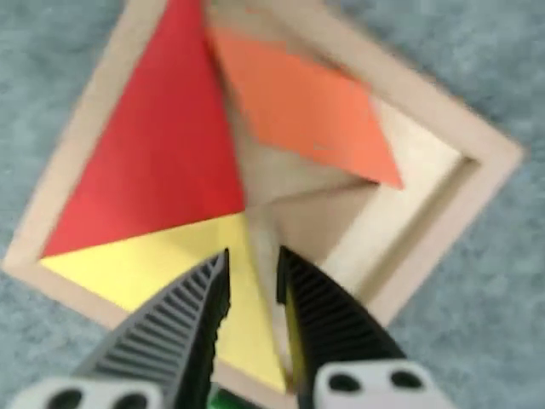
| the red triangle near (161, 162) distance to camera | 4 in |
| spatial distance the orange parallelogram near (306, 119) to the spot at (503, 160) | 2 in |
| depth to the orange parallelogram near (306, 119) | 4 in |
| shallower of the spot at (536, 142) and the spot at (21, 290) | the spot at (536, 142) |
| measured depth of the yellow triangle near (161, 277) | 5 in |
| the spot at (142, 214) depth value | 4 in |
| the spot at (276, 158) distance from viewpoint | 4 in |
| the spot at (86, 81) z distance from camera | 4 in |
